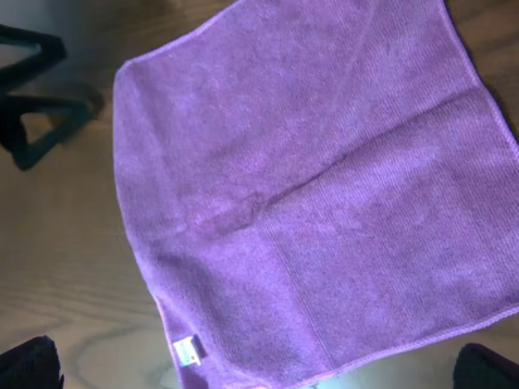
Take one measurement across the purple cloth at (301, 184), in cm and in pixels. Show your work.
Actual size ≈ 29.2 cm
Opposite edges: (131, 246), (500, 113)
Size in pixels = √((500 − 131)² + (246 − 113)²) = 392 px
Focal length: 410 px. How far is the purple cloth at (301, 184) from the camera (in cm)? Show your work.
Distance from the camera = focal length × actual size / size in pixels = 410 × 29.2 / 392 = 30.5 cm
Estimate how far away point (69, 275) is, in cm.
39.0
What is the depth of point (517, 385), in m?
0.073
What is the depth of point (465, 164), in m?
0.258
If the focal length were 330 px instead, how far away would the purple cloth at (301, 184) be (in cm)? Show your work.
Distance from the camera = focal length × actual size / size in pixels = 330 × 29.2 / 392 = 24.6 cm
